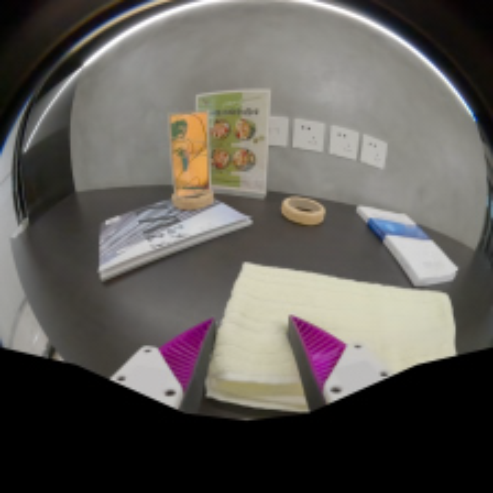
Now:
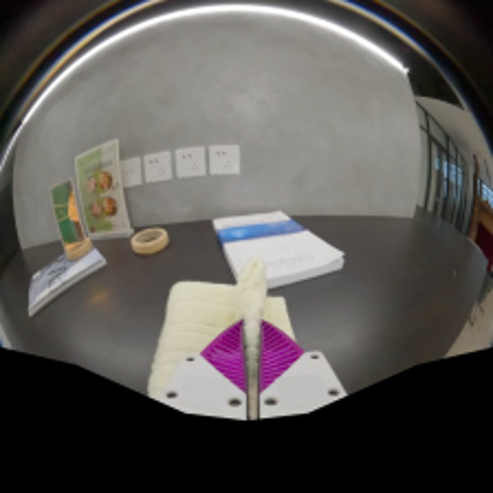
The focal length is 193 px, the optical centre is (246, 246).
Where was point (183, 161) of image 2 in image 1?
[337, 139]
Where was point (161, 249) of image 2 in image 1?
[320, 223]
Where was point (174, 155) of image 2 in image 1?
[329, 129]
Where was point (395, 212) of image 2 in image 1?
[466, 241]
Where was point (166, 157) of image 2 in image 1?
[319, 128]
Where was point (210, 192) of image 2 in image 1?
[355, 177]
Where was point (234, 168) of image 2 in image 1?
[380, 163]
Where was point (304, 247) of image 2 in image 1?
[436, 255]
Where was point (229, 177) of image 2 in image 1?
[375, 169]
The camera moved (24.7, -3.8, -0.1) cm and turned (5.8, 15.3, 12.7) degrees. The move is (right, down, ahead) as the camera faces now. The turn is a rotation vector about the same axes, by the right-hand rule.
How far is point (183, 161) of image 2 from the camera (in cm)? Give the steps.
Match in image 1: (337, 139)
Lens distortion: too large to triangulate
Depth ≈ 50.8 cm
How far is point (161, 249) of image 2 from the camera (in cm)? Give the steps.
Match in image 1: (320, 223)
Lens distortion: too large to triangulate
Depth ≈ 44.5 cm
